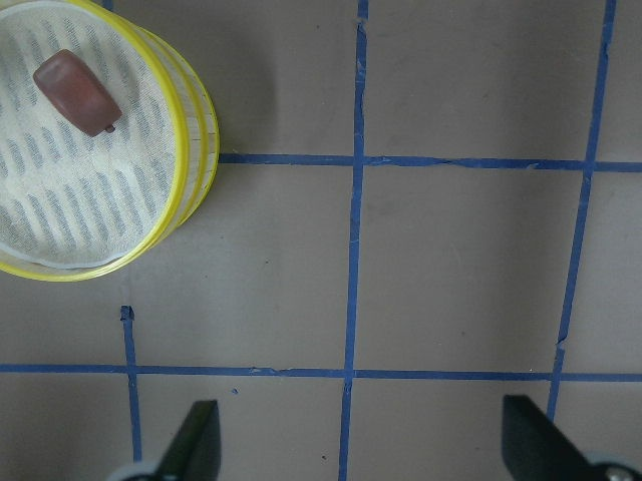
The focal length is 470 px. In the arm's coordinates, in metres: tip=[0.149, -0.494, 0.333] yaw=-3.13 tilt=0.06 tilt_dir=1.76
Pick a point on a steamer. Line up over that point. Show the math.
Steamer: at (193, 150)
Where the gripper would land: (333, 245)
Error right in the image ~ -0.113 m
Error up in the image ~ 0.097 m
Image right, in the arm's axes = (cos(yaw), sin(yaw)) = (cos(-3.13), sin(-3.13)) = (-1.000, -0.012)
Image up, in the arm's axes = (-sin(yaw), cos(yaw)) = (0.012, -1.000)
Move = error right * image right + error up * image up = -0.113 * (-1.000, -0.012) + 0.097 * (0.012, -1.000) = (0.114, -0.096) m
Goal = tip + move = (0.149, -0.494) + (0.114, -0.096) = (0.263, -0.590) m
Length of the move = sqrt(0.114**2 + (-0.096)**2) = 0.149 m
Lined up before moving (within 0.02 m)? 0.149 >= 0.02, so no
